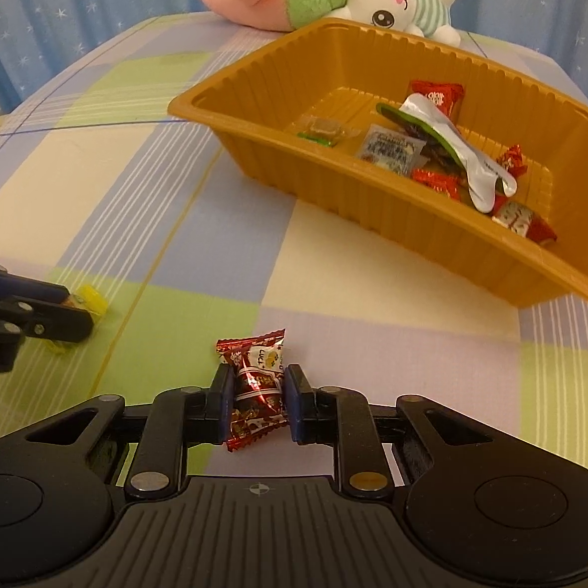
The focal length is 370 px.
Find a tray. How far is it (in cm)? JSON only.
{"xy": [330, 68], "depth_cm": 30.3}
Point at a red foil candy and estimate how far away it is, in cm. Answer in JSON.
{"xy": [258, 409], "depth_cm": 13.6}
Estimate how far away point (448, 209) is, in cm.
14.0
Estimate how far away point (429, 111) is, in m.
0.24
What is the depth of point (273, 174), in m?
0.23
